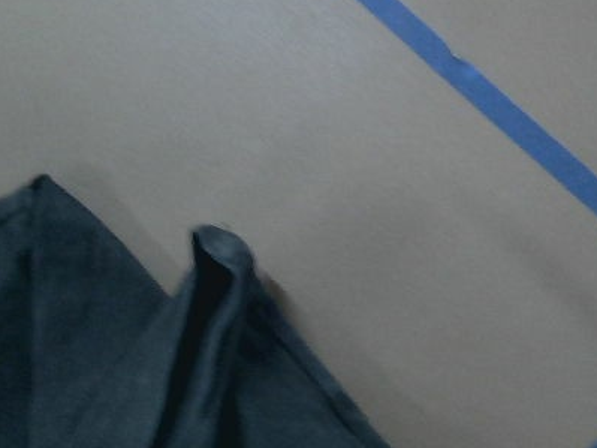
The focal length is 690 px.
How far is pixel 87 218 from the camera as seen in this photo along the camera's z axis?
0.266 metres

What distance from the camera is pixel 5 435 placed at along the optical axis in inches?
10.39

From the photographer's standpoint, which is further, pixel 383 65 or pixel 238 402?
pixel 383 65

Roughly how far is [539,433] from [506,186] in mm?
85

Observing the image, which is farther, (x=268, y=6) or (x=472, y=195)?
(x=268, y=6)

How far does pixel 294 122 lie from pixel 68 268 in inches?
4.04

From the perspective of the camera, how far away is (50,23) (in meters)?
0.288

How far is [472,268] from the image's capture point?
24.2 centimetres

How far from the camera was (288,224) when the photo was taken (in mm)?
257

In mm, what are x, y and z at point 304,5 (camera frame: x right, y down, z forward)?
(2, -83, 266)

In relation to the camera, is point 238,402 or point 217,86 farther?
point 217,86

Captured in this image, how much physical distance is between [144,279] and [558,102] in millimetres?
162

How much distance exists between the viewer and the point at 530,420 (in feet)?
0.759

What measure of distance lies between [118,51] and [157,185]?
57 mm

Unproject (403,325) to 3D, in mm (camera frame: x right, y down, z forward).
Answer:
(37, 36, 244)

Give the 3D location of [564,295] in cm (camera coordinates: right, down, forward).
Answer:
(9.1, 2.5, 23.4)

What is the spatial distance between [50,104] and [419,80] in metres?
0.147

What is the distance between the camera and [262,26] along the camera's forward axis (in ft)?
0.882

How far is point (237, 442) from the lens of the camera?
0.754 ft

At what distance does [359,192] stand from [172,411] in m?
0.102

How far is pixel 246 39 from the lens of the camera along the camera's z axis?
10.61 inches
